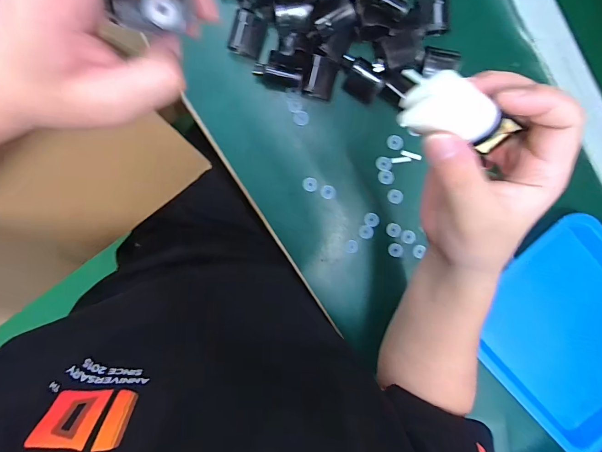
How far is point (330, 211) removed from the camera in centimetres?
45.0

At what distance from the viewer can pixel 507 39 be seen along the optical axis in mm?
419

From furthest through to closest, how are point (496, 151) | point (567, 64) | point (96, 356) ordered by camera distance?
point (567, 64)
point (96, 356)
point (496, 151)

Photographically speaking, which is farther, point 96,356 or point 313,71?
point 313,71

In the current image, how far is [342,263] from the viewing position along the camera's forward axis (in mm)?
463

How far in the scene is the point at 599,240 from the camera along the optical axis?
17.31 inches

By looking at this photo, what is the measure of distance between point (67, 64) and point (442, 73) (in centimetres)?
18.3

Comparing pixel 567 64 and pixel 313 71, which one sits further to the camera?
pixel 567 64

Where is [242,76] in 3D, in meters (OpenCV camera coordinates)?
(-0.071, -0.182, 0.408)

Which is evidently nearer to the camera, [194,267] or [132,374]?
[132,374]

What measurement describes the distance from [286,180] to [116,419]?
30.6 cm

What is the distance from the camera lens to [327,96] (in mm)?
411

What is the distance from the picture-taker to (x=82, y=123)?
0.18m

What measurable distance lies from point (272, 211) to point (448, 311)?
0.805ft

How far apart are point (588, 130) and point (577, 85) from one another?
0.199 ft

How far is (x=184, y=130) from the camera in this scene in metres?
0.42

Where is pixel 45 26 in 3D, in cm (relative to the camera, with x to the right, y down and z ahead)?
(-10.6, -8.4, 13.9)

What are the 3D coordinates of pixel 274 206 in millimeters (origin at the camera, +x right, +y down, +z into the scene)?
(-35, -27, 452)

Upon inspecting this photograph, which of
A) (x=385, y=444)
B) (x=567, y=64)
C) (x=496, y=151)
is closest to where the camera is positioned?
(x=496, y=151)

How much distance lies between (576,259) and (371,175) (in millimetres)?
316

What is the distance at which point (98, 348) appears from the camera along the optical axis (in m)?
0.26

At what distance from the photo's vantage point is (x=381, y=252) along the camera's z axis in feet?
1.50
